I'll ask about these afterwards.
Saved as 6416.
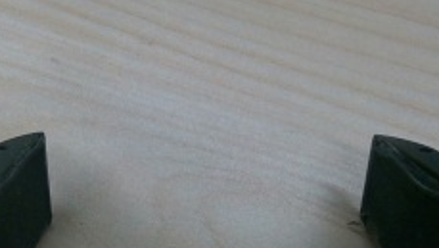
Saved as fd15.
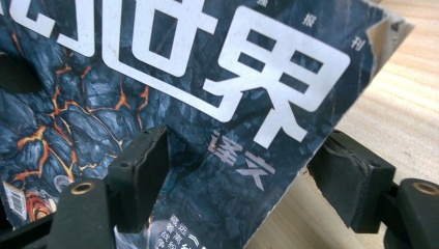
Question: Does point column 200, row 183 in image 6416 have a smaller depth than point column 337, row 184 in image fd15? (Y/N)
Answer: N

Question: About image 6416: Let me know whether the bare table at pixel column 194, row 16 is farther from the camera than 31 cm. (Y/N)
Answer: N

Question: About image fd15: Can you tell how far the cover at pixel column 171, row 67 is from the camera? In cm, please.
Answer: 8.4

